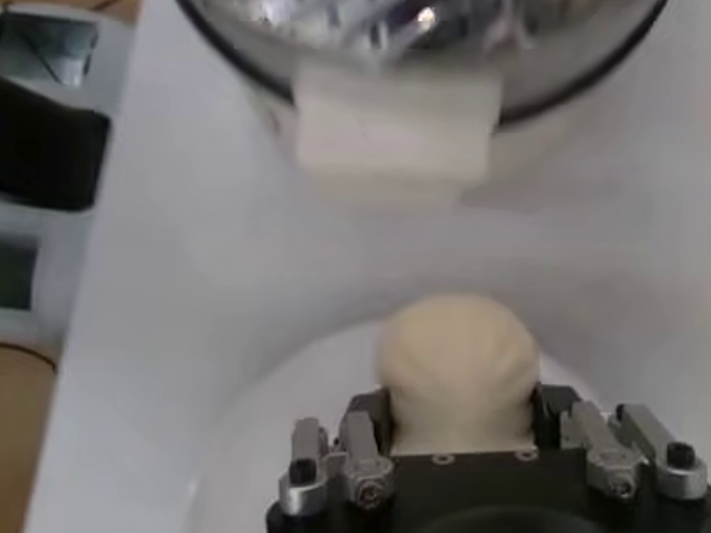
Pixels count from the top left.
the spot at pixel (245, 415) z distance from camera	400 mm
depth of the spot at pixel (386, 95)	235 mm
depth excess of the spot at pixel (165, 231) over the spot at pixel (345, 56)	215 mm
